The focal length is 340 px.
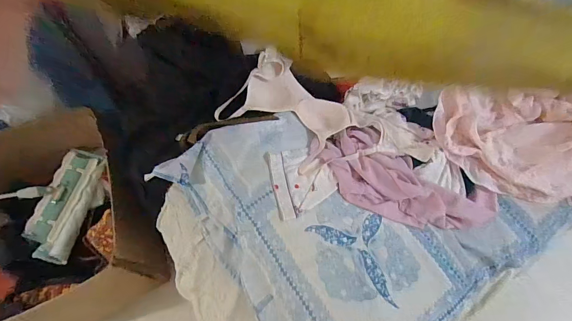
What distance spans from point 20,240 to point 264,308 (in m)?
1.108

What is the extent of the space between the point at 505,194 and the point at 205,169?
683mm

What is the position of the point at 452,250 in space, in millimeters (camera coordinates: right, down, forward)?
(353, 191, 699)

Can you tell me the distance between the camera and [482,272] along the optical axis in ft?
2.308

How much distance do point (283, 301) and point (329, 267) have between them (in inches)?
4.01

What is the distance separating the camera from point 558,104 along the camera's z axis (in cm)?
77.0

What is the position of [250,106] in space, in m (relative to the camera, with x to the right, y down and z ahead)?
(-0.084, -0.129, 0.804)

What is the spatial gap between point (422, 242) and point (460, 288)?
108mm

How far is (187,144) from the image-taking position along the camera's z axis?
2.425 feet

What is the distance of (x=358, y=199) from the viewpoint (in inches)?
27.86

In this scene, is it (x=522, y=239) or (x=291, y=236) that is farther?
(x=522, y=239)

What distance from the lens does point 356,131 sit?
783mm

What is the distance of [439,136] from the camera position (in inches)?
30.40

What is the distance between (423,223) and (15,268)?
1355mm

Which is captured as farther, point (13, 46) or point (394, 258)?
point (13, 46)

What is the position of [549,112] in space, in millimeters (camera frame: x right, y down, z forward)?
(627, -114, 786)

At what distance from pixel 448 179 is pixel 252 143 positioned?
457 millimetres

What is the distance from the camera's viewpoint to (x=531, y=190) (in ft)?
2.482

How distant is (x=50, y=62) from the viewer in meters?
1.096

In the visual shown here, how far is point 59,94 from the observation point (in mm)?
1147

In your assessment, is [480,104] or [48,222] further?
[48,222]

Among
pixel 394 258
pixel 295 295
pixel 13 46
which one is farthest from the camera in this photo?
pixel 13 46

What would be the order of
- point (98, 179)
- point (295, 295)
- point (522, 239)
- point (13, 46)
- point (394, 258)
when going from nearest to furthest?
point (295, 295) < point (394, 258) < point (522, 239) < point (13, 46) < point (98, 179)
